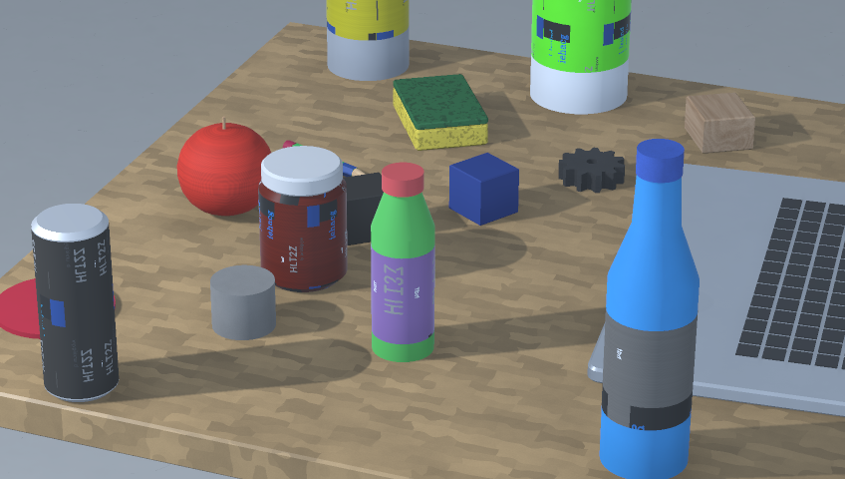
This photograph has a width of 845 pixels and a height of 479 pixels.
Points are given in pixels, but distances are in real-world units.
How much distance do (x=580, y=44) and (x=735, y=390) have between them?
503 mm

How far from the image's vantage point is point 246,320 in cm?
173.2

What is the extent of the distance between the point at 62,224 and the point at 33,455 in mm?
1793

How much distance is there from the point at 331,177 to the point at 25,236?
7.430 ft

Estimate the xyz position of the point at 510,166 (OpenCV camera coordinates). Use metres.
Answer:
(0.072, -0.059, 1.912)

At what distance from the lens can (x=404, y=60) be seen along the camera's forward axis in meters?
2.178

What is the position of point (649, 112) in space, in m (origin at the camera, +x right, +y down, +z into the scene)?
(0.203, -0.113, 2.106)

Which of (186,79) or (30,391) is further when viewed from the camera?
(186,79)

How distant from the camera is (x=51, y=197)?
13.397 ft

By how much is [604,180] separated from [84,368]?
1.710 ft

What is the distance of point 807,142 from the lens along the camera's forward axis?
6.728 ft

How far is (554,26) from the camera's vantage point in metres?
2.072

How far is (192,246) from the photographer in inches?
73.70

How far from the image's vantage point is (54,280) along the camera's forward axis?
1.614 meters

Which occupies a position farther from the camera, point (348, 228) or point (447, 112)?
point (447, 112)

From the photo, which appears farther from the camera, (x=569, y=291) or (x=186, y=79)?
(x=186, y=79)

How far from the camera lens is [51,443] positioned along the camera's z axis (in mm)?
3377
